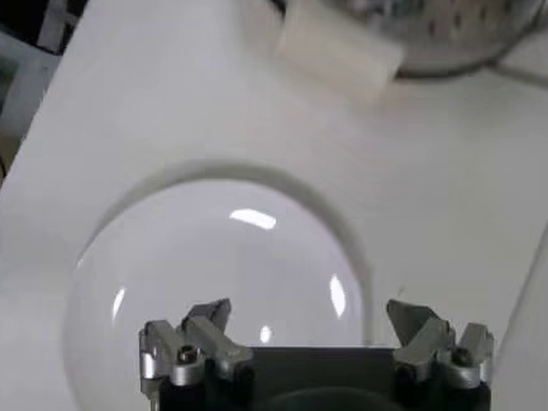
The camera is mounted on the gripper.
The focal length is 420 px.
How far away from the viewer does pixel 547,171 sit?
50.5 cm
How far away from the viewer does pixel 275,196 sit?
44.8 cm
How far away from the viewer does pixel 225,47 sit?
46.5 cm
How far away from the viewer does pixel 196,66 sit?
46.1 cm
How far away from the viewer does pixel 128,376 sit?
44.2 cm
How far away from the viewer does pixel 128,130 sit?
45.3 cm
